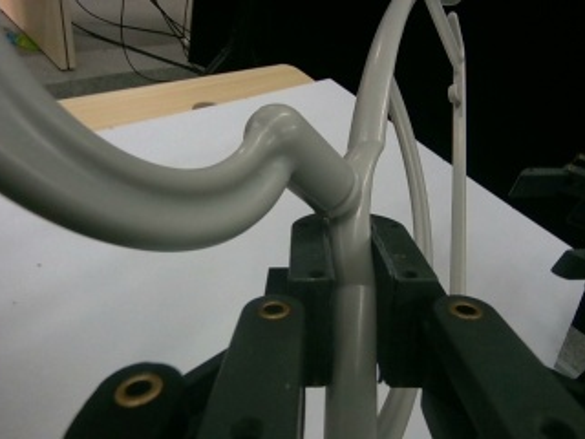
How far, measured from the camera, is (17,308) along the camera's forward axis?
0.955 ft

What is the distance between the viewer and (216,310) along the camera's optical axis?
1.090 ft

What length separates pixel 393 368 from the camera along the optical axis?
0.080 m

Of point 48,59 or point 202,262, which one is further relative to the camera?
point 48,59

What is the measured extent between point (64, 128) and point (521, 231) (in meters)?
0.589

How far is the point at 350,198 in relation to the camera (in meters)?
0.095

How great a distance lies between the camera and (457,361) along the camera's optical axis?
5.9cm

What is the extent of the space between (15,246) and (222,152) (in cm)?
22.9

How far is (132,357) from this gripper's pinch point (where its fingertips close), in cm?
23.6

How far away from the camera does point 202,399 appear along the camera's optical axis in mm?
65

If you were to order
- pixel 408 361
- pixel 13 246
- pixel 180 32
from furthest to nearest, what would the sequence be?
pixel 180 32, pixel 13 246, pixel 408 361

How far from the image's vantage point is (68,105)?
0.482m

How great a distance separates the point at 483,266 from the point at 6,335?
0.458 metres

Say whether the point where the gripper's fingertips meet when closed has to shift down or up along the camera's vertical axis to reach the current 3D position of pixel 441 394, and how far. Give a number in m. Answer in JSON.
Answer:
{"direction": "down", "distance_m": 0.023}

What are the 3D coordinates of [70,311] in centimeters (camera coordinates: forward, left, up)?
(29.9, 16.3, -6.8)

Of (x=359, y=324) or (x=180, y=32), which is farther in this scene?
(x=180, y=32)

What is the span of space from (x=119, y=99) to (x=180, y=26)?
1.578 m

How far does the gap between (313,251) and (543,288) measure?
0.479m

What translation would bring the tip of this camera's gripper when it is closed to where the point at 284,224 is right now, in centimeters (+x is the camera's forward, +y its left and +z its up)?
(31.1, 2.4, 0.3)

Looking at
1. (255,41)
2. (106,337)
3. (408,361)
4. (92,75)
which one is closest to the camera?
(408,361)

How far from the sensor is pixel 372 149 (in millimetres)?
110

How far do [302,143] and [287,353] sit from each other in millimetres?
40

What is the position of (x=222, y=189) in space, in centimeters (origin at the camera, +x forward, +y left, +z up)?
(6.6, 1.1, 0.5)

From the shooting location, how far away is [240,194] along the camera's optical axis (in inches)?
2.71

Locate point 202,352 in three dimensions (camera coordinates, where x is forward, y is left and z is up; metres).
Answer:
(0.304, 0.068, -0.100)

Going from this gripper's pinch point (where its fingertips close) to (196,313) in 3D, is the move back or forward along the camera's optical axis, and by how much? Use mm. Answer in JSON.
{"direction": "forward", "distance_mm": 212}

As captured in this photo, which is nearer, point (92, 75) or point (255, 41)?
point (255, 41)
